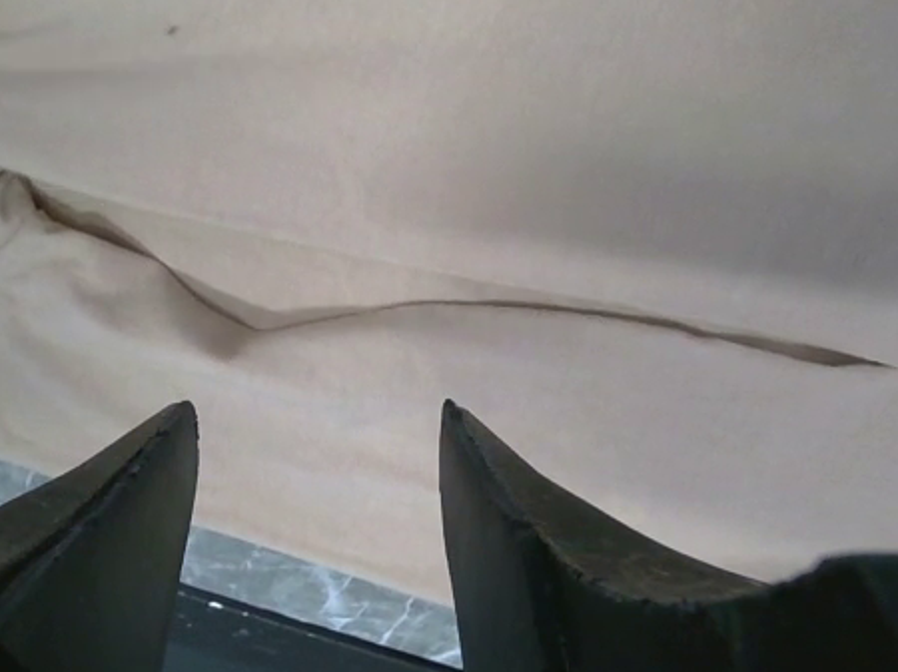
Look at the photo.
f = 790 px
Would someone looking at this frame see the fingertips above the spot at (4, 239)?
no
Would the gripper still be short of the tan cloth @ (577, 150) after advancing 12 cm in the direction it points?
no
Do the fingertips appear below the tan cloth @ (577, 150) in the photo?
yes
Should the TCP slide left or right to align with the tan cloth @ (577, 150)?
right
